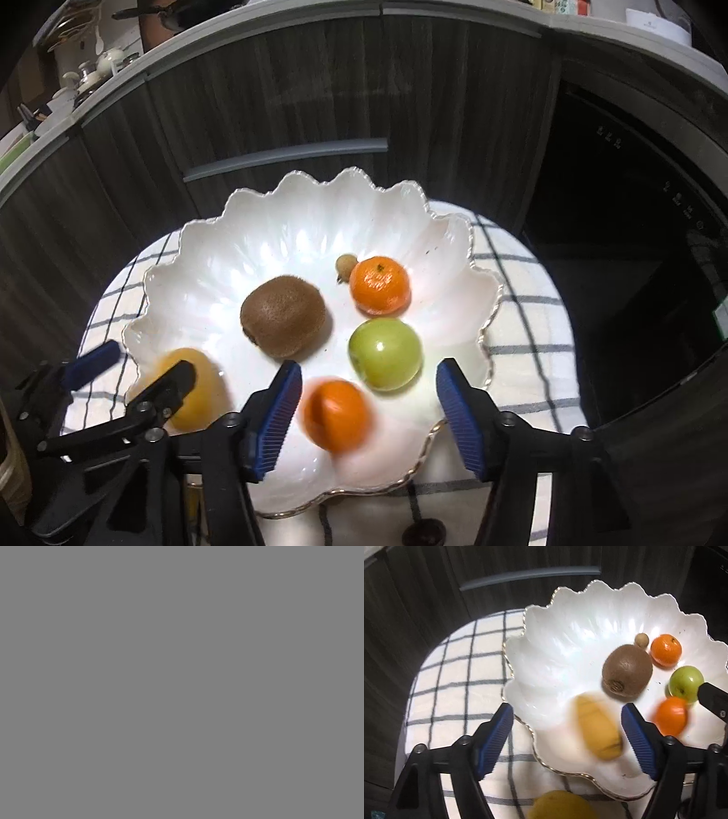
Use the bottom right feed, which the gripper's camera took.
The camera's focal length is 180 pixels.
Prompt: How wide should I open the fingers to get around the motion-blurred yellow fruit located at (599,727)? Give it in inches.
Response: roughly 1.5 inches

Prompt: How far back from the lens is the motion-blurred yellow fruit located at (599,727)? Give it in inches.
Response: roughly 6.0 inches

